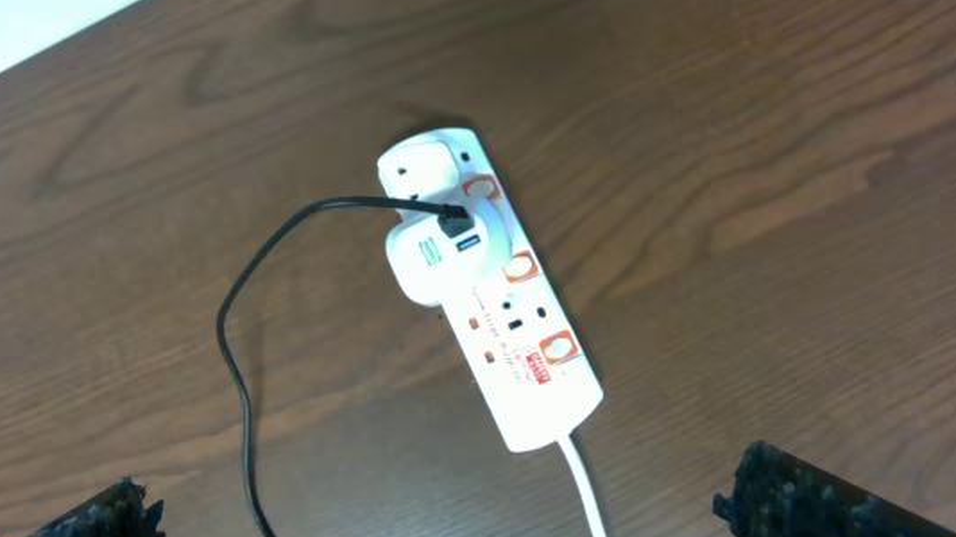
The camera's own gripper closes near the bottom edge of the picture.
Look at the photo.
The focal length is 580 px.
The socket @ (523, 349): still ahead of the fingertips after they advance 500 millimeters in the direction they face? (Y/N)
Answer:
N
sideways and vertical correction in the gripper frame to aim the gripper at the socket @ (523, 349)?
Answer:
The gripper should go 2.4 inches to the right and 3.9 inches down.
